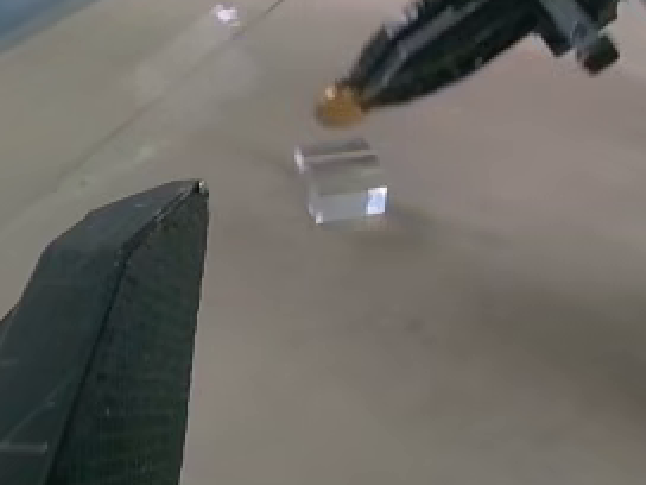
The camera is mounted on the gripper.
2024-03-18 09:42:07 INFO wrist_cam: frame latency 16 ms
Q1. Estimate the real-world distance between the spot at (343, 98) and the point at (122, 65). [cm] Just the number.
A1. 13.7

Q2. What depth does the camera see the spot at (343, 98) at (cm)? Just the number.
A2. 36.0

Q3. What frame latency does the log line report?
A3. The log line reports a frame latency of 16 ms.

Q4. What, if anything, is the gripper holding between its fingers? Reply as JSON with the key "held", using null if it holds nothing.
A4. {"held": null}

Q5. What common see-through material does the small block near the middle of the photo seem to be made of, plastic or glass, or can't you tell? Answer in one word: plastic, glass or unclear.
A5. unclear

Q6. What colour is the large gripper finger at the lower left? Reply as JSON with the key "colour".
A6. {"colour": "black"}

Q7. How much more distant than the point at (485, 419) is the point at (60, 53) (cm)? Just the number.
A7. 15.7

